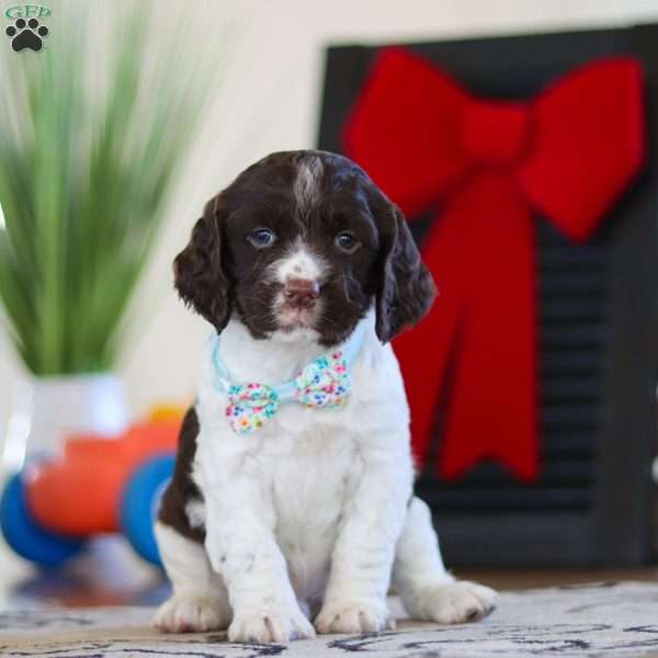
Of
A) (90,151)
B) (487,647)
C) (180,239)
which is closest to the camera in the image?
(487,647)

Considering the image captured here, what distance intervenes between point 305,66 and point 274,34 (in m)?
0.17

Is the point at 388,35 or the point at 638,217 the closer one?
the point at 638,217

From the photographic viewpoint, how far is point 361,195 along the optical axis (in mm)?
1992

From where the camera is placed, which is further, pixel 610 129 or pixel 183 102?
pixel 183 102

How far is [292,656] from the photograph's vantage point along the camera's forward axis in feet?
5.70

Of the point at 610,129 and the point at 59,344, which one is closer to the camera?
the point at 610,129

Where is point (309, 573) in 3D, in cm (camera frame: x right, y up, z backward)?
(-3, -36, -211)

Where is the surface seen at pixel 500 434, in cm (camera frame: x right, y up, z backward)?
(39, -24, -321)

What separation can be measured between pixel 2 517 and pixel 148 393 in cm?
197

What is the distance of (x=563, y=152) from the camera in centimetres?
322

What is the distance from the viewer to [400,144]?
3.26 m

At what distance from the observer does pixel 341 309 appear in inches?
76.0

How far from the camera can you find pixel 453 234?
10.6 ft

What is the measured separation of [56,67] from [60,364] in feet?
3.07

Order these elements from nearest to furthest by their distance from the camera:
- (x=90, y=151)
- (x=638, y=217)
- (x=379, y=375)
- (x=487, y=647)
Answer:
1. (x=487, y=647)
2. (x=379, y=375)
3. (x=638, y=217)
4. (x=90, y=151)

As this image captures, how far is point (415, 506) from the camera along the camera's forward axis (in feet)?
7.35

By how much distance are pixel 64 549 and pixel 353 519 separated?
7.09 feet

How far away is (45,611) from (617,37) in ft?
5.92

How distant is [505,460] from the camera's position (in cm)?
321

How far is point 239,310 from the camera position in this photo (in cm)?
203

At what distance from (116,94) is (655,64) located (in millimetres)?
1687

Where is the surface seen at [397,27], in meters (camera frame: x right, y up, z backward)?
(0.27, 1.20, -5.68)
